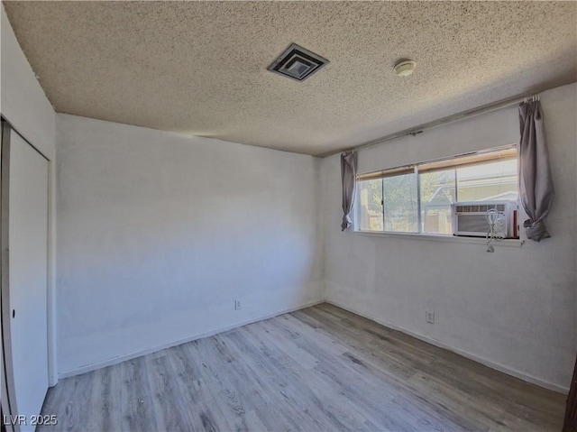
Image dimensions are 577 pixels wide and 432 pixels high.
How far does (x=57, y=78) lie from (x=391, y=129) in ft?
9.72

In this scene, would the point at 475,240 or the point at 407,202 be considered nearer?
the point at 475,240

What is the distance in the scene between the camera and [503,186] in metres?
2.30

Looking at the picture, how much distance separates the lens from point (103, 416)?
1.83 metres

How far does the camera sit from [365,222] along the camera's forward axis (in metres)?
3.64

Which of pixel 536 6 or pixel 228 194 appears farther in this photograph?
pixel 228 194

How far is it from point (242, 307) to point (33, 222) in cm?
225

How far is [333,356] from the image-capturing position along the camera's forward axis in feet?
8.45

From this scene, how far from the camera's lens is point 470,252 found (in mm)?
2473

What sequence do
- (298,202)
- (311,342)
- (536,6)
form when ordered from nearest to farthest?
1. (536,6)
2. (311,342)
3. (298,202)

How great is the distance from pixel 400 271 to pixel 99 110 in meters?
3.50

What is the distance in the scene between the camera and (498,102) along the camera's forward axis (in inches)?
86.7

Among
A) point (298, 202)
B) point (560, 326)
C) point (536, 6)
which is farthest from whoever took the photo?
point (298, 202)

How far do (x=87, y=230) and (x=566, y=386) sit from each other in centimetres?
418

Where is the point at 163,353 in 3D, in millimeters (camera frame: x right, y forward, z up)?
(-1295, 2656, -1430)

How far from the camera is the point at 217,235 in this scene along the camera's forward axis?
10.3ft

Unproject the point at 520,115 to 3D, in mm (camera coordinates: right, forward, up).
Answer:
(1917, 2115, 826)

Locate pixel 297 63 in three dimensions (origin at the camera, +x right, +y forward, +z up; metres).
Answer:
(0.05, 1.59, 0.95)

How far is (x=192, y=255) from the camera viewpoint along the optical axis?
2.96 meters

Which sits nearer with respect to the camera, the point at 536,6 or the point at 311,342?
the point at 536,6

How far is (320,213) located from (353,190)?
77cm

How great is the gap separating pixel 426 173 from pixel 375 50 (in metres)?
1.81

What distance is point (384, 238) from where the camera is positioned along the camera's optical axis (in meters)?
3.27
